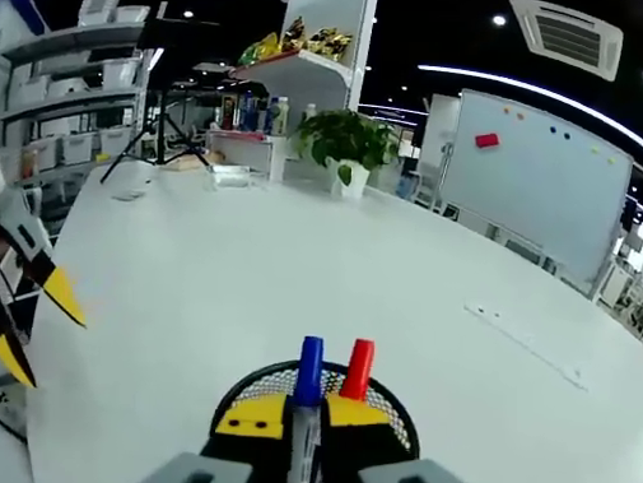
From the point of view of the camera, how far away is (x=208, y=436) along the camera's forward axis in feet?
0.470

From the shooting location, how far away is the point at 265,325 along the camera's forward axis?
0.274 m

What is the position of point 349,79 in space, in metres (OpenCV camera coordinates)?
(0.127, -0.711, 1.016)

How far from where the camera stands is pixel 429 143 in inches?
186.45

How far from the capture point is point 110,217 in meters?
0.461

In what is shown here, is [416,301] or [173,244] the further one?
[173,244]

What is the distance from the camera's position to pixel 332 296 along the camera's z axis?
0.350 meters

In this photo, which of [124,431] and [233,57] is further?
[233,57]

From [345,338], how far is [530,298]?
47.9cm

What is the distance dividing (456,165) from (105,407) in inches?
54.31

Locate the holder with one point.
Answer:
(397, 409)

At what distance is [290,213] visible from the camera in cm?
64.2

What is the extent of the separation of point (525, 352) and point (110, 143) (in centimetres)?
248.8

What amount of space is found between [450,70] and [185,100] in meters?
5.916

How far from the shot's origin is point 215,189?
756mm

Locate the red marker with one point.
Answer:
[358,368]

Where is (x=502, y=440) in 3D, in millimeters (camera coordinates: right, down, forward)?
(180, 184, 159)

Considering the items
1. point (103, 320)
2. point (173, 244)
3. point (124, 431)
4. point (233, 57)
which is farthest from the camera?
point (233, 57)

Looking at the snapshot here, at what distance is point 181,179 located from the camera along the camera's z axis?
0.839 meters
